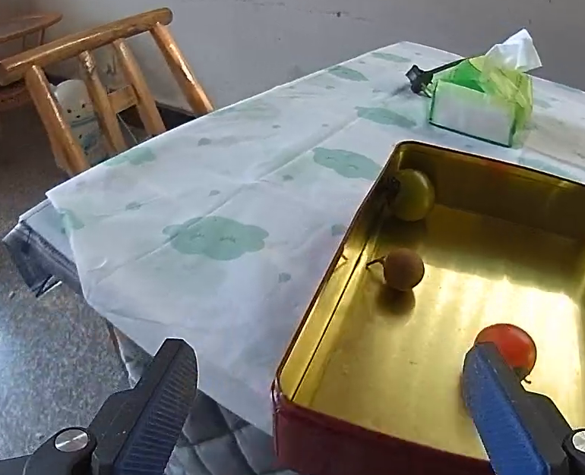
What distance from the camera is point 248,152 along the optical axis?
1.346 feet

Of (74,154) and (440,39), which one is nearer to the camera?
(74,154)

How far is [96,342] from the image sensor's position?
39.72 inches

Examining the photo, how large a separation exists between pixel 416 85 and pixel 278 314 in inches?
16.25

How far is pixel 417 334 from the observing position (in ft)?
0.808

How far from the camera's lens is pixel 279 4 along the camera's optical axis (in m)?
1.283

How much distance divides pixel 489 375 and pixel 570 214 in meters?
0.270

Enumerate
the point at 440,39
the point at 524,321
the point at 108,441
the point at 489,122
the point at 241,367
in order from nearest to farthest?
the point at 108,441, the point at 241,367, the point at 524,321, the point at 489,122, the point at 440,39

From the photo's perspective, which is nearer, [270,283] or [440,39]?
[270,283]

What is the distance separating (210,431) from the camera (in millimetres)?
389

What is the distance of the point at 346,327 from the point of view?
0.249 m

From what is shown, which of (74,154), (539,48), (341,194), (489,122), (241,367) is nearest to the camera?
(241,367)

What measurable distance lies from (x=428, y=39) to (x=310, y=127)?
0.819 meters

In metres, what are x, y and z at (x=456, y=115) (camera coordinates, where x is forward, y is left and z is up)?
(0.462, -0.173, 0.129)

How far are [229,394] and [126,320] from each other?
0.073 meters

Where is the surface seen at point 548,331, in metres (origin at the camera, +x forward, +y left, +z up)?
(0.244, -0.150, -0.058)

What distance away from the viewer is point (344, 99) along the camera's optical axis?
527mm

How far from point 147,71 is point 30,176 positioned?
2.056ft

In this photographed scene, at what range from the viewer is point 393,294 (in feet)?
0.887

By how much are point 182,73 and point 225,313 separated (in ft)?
2.393

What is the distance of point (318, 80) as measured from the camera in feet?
1.890

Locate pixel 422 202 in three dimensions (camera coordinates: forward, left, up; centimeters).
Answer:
(31.4, -9.0, 2.4)

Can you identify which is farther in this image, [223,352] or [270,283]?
[270,283]
